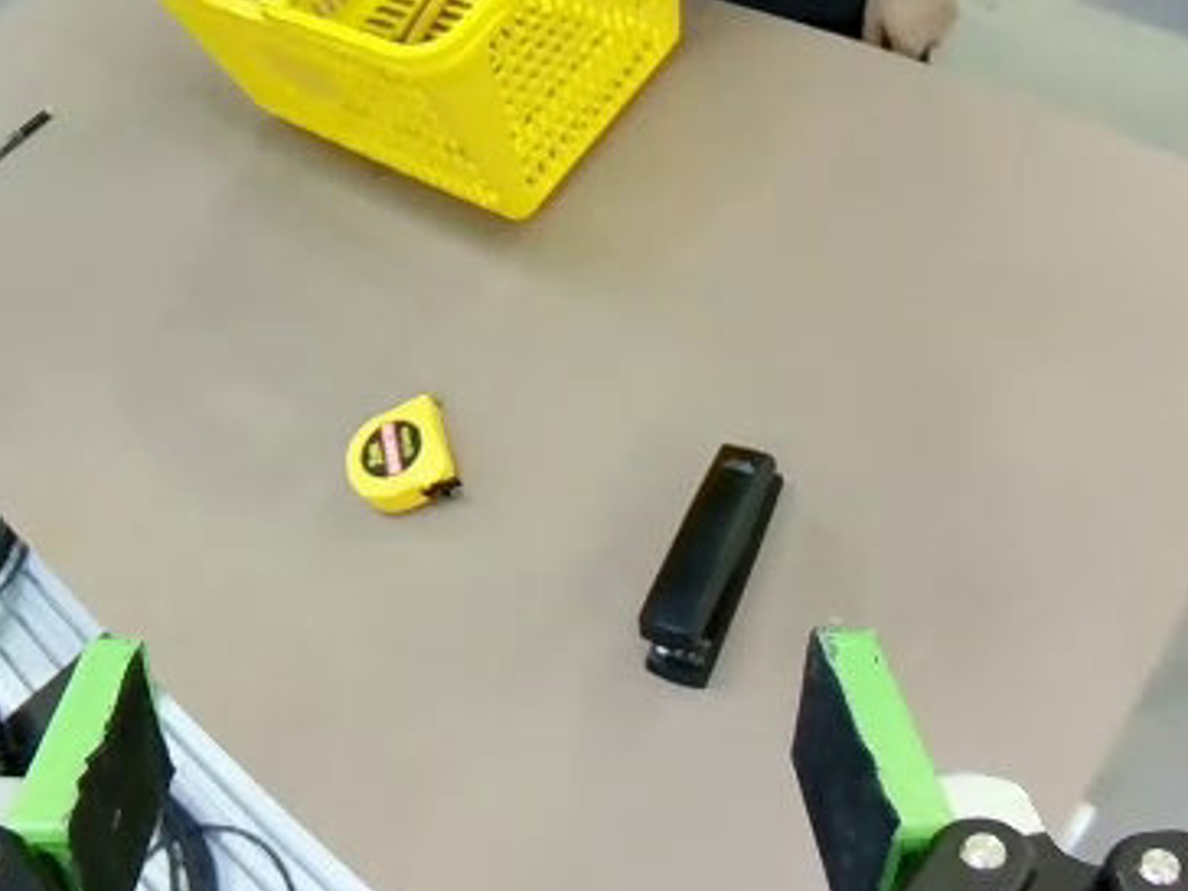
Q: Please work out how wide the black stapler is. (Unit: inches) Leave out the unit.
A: 1.5
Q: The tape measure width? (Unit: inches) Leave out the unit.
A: 2.4
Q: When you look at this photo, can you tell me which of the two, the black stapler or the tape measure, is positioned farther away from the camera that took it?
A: tape measure
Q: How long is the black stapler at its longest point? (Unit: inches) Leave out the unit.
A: 4.7
